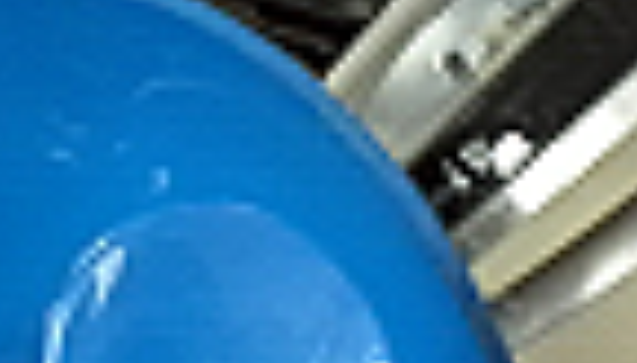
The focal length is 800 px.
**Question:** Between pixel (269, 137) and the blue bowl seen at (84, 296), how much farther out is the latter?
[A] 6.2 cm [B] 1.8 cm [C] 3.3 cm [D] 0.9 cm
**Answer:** [A] 6.2 cm

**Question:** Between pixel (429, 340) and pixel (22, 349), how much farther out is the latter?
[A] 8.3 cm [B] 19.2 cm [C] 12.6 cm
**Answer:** [A] 8.3 cm

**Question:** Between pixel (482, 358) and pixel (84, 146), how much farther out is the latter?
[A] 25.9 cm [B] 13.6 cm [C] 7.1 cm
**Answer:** [C] 7.1 cm

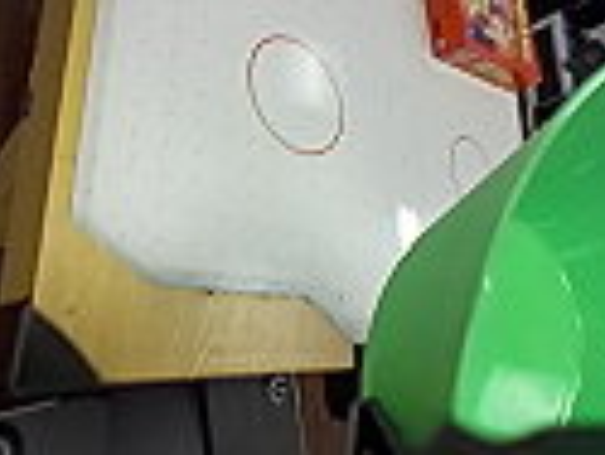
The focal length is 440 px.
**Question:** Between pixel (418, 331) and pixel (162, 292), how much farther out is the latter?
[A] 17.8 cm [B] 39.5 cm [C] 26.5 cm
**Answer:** [A] 17.8 cm

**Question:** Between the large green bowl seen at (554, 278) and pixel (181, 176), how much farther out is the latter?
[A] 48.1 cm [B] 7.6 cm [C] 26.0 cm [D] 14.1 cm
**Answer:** [D] 14.1 cm

